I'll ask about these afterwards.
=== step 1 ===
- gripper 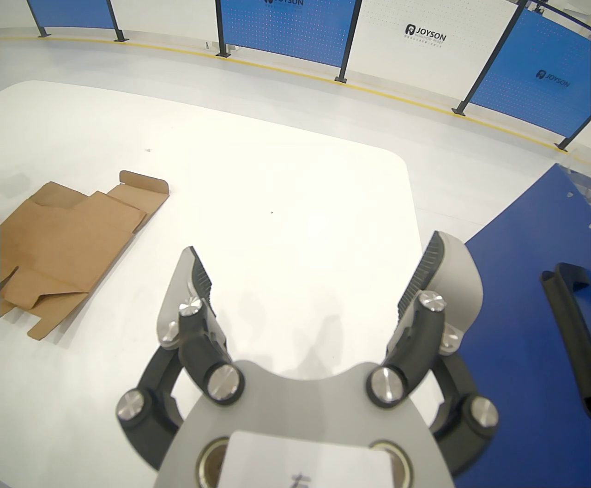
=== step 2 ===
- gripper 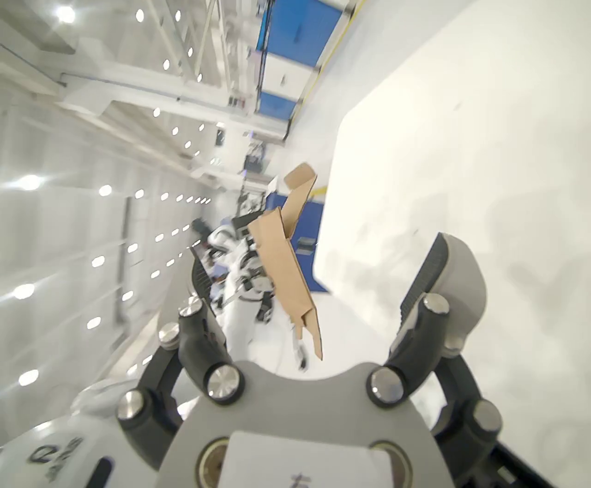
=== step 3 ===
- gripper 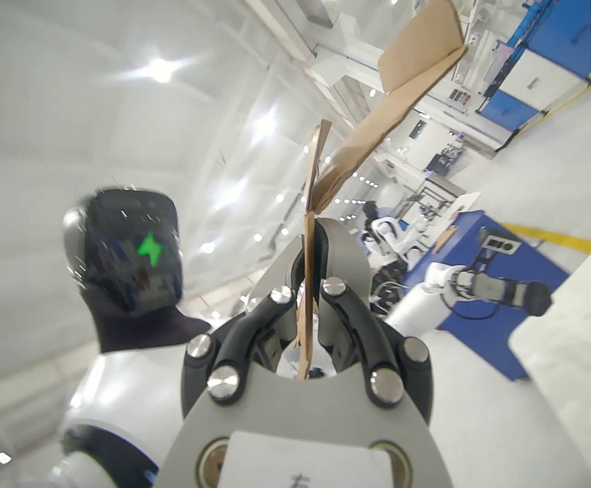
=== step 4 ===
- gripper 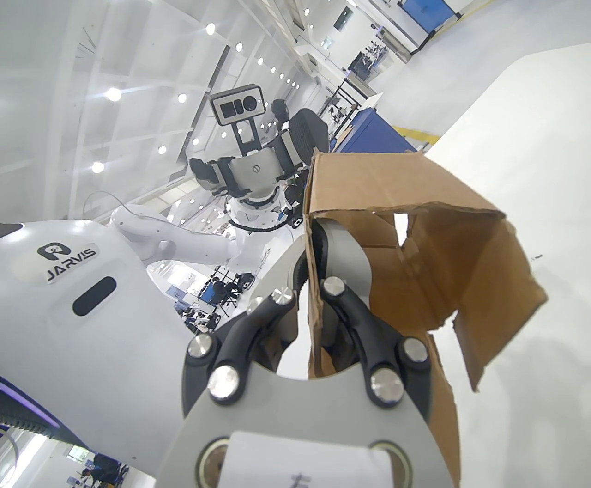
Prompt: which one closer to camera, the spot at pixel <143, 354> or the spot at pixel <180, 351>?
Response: the spot at pixel <143, 354>

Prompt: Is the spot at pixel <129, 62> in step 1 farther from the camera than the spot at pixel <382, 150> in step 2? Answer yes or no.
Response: yes

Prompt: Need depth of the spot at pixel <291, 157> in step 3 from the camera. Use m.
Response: ~5.10 m

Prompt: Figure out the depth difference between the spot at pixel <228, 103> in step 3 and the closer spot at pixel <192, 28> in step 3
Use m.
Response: ~0.87 m

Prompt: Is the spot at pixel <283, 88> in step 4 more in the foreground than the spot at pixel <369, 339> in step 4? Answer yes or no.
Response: no

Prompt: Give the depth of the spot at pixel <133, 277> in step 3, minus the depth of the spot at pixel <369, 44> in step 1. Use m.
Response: -2.02 m

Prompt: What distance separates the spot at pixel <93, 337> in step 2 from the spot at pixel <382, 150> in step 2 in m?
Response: ~6.05 m

